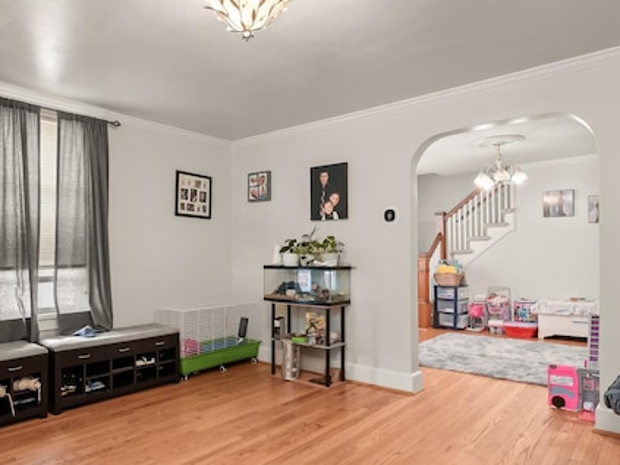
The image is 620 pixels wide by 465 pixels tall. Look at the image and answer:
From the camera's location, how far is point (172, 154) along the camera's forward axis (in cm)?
487

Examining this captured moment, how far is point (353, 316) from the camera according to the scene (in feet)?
14.6

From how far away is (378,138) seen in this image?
4330 mm

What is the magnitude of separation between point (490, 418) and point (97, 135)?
4.13 metres

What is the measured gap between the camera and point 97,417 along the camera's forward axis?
3.32 m

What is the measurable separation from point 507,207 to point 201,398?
607 cm

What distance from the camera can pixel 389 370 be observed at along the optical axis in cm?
416

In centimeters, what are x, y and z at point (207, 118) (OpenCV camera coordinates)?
(-104, -114, 453)

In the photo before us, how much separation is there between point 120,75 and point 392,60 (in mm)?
2018

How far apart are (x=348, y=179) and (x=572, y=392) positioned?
2.62 meters

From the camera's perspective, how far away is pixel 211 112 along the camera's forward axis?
4345 millimetres

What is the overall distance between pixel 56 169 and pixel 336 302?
2.81 metres

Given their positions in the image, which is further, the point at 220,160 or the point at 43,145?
the point at 220,160

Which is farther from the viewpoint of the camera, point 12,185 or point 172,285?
point 172,285

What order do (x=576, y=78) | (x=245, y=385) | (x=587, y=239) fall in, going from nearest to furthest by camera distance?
(x=576, y=78) → (x=245, y=385) → (x=587, y=239)

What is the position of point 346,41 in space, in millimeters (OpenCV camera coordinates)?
(226, -1206, 2945)

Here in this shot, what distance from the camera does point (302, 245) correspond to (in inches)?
184

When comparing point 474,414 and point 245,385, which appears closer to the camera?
point 474,414

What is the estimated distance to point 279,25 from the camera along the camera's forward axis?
271cm

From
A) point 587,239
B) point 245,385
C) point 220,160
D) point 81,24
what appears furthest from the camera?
point 587,239

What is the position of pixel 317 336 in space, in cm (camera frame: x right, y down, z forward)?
(7, 104, 441)

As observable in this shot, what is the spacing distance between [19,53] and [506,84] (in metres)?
3.52

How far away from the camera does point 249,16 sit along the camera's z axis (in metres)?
2.17
